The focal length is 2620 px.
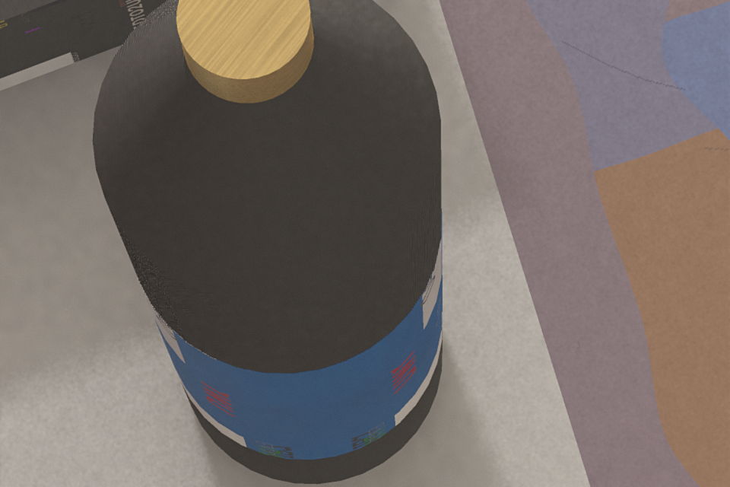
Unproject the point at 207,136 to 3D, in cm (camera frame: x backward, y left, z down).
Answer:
(-61.3, 3.7, -2.5)

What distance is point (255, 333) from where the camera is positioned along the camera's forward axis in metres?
0.682

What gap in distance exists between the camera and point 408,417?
0.843 metres

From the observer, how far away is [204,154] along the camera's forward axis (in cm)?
61.7

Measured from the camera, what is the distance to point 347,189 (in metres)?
0.631

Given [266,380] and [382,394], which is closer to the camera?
[266,380]

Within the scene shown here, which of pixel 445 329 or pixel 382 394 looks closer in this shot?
pixel 382 394

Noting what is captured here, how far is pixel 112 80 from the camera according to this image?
0.658 m

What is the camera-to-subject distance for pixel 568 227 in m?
0.894

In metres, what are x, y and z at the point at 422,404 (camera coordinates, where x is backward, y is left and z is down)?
(-0.851, -0.019, 0.052)

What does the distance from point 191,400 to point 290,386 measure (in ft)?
0.360

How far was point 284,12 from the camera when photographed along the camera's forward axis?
58.6cm

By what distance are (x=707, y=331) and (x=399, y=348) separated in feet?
0.555

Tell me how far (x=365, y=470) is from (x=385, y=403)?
77 mm

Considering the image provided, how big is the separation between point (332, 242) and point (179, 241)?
3.8 cm

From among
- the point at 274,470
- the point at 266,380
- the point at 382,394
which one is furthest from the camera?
the point at 274,470

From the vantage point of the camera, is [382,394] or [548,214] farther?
[548,214]

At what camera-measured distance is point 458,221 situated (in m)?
0.896

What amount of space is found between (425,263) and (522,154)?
20.2cm

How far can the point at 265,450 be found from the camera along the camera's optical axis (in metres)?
0.827

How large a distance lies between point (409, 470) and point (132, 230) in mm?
244

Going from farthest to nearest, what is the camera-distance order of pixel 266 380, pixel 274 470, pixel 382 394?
pixel 274 470, pixel 382 394, pixel 266 380

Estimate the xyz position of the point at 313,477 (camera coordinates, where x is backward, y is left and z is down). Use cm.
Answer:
(-86.1, 1.7, 7.7)
